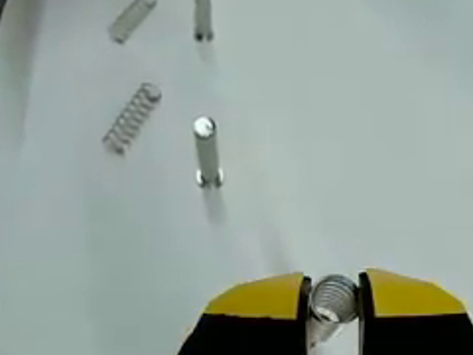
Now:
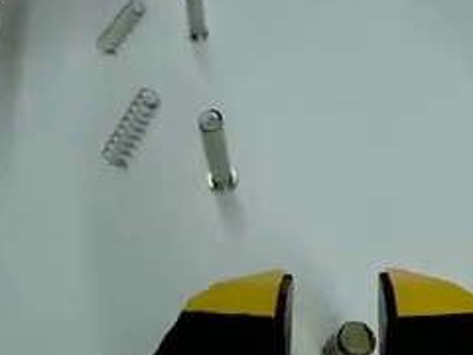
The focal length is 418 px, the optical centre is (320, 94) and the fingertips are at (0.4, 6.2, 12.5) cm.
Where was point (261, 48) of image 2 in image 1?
[262, 55]
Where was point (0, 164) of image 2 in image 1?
[8, 144]
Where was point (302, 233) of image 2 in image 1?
[281, 233]
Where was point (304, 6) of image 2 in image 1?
[309, 18]
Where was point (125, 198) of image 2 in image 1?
[121, 185]
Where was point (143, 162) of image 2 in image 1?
[140, 152]
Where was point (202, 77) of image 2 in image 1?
[203, 77]
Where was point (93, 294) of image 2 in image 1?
[84, 270]
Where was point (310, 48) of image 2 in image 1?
[309, 60]
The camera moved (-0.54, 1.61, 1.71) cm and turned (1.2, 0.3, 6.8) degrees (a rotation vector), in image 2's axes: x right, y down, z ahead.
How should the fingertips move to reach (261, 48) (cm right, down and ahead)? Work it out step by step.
Same point in image 1: (262, 55)
Lens distortion: small
Corrected for the turn = (262, 55) rotated by (-1.2, -0.3, -6.8) degrees = (256, 71)
Shift in y = 71 - 48 = 23 px
Pixels from centre = 71 - 94 = -23 px
Depth = (focal length × move down - pixels from centre × move ahead) / shift = (418 × 1.61 - (-23) × 1.71) / 23 = (672.98 - (-39.33)) / 23 = 712.31 / 23 = 31.0 cm
Right of the camera ≈ -4.5 cm
Down from the camera ≈ -3.5 cm
From the fingertips = (right, down, depth) - fingertips = (-4.5, -3.5, 31.0) - (0.4, 6.2, 12.5) = (-4.9, -9.7, 18.5) cm
Would closing now pinch that exact spot? no
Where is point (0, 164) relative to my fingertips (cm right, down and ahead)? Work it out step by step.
Same point in image 1: (8, 144)
Lens distortion: too large to triangulate
Depth by eye ≈ 21.2 cm
Right of the camera ≈ -20.9 cm
Down from the camera ≈ 4.6 cm
From the fingertips = (right, down, depth) - fingertips = (-20.9, 4.6, 21.2) - (0.4, 6.2, 12.5) = (-21.3, -1.6, 8.7) cm
Would closing now pinch that exact spot? no
